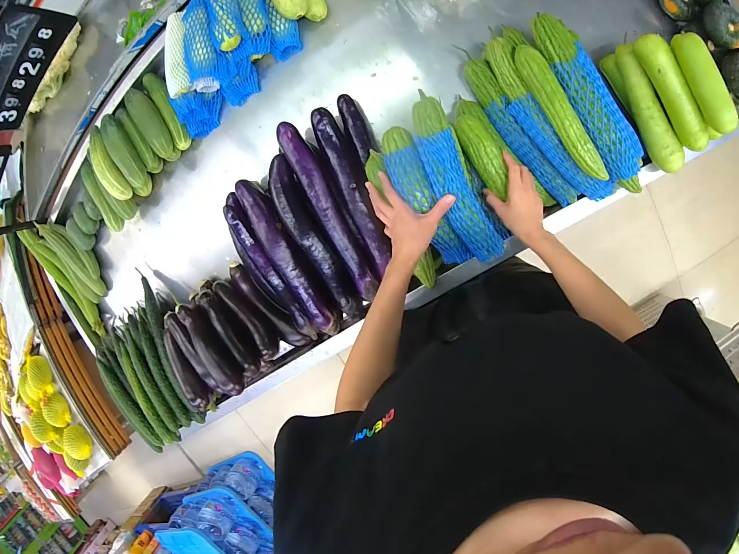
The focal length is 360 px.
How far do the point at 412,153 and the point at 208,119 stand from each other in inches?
18.41

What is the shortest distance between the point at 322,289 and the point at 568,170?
493 millimetres

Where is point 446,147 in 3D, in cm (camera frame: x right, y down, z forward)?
(10.7, -19.1, 48.5)

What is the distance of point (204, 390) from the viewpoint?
0.676 metres

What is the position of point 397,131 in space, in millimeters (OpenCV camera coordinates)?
(38, -228, 522)

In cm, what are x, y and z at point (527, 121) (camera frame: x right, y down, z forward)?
(25.2, -26.8, 51.0)

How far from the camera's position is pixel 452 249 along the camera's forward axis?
22.80 inches

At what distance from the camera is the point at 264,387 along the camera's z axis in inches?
32.40

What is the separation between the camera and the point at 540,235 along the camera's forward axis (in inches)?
19.43

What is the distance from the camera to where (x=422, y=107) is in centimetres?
48.8

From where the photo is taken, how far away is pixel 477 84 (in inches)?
21.38

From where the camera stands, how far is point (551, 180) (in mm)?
557

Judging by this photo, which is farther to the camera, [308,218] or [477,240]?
[308,218]

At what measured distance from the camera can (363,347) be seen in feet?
1.527

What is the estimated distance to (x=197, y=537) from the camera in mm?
1402

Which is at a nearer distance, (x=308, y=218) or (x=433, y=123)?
(x=433, y=123)

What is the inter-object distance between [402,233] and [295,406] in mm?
1427

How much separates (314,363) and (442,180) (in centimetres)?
47.0

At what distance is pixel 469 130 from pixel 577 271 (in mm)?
283

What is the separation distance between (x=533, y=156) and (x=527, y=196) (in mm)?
109
